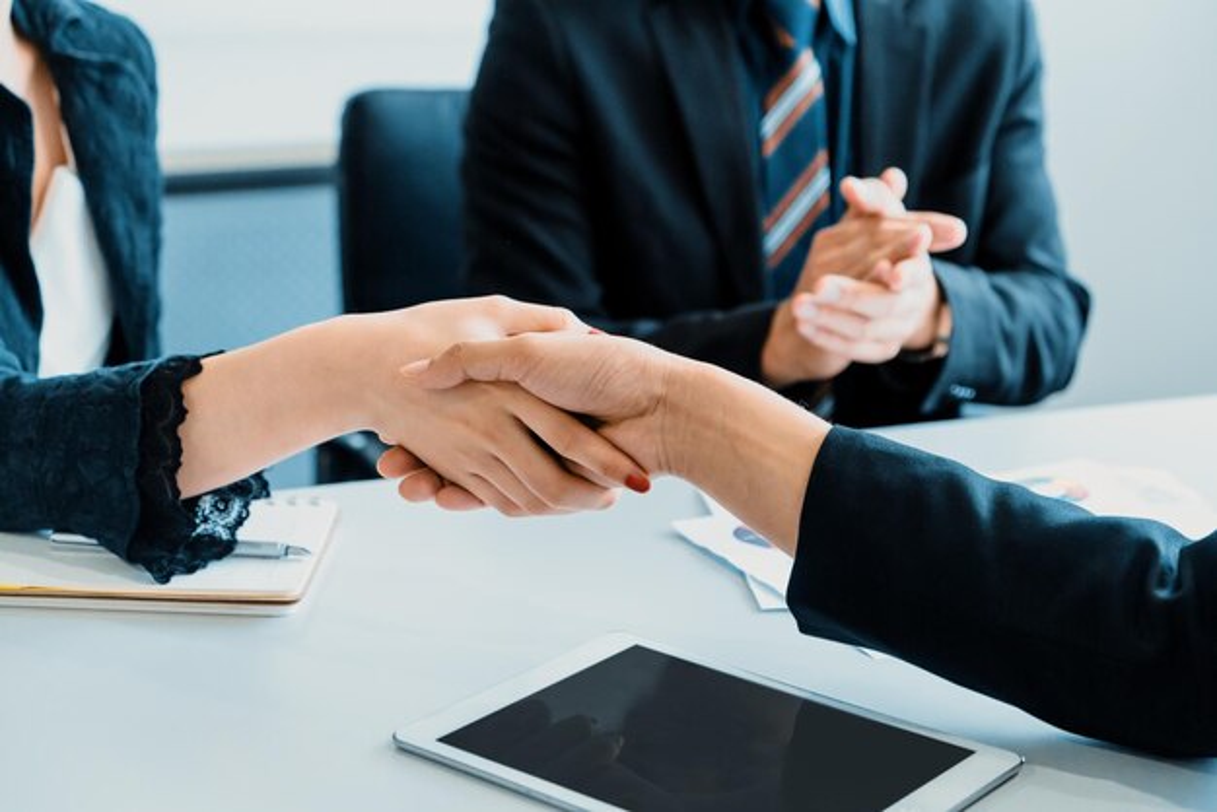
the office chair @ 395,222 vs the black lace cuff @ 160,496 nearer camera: black lace cuff
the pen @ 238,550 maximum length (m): 0.14
